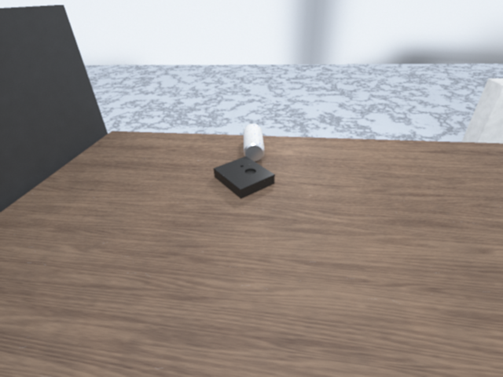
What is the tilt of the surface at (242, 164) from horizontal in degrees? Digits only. 0
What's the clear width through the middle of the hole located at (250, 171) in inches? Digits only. 1.0
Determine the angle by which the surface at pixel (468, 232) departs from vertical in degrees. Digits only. 90
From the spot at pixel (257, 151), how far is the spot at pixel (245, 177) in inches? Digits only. 4.5
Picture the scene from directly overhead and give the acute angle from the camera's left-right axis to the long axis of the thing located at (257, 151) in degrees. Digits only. 89
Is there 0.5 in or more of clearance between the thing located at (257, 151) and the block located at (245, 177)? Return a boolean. False
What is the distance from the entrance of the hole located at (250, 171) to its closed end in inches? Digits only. 0.2
